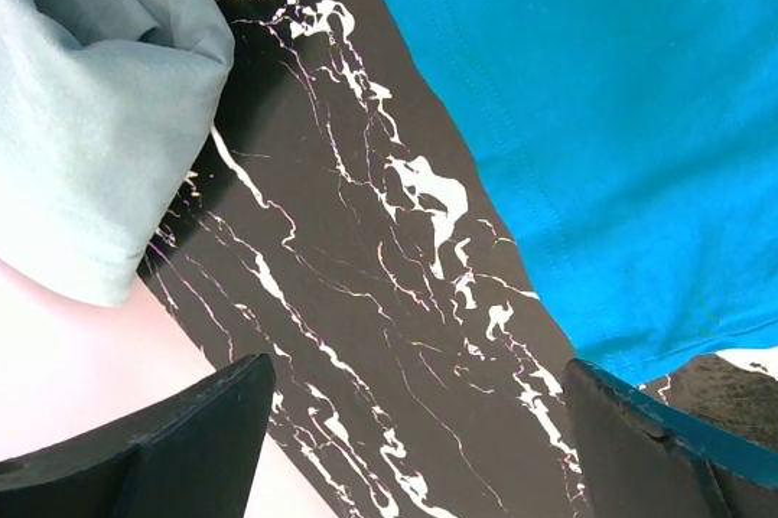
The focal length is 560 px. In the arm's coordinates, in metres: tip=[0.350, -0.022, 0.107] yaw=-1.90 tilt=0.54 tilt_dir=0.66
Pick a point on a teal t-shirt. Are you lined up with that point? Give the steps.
Teal t-shirt: at (669, 107)
Spot straight below the gripper: (529, 227)
Gap right in the image: about 0.039 m
Gap up in the image: about 0.052 m
Image right, in the arm's axes = (cos(yaw), sin(yaw)) = (cos(-1.90), sin(-1.90)) = (-0.323, -0.946)
Image up, in the arm's axes = (-sin(yaw), cos(yaw)) = (0.946, -0.323)
Move = gap right * image right + gap up * image up = 0.039 * (-0.323, -0.946) + 0.052 * (0.946, -0.323) = (0.037, -0.054) m
New position = tip + move = (0.350, -0.022) + (0.037, -0.054) = (0.387, -0.076) m
Length of the move = sqrt(0.037^2 + (-0.054)^2) = 0.065 m
Lined up (within 0.02 m)? 0.065 >= 0.02, so no
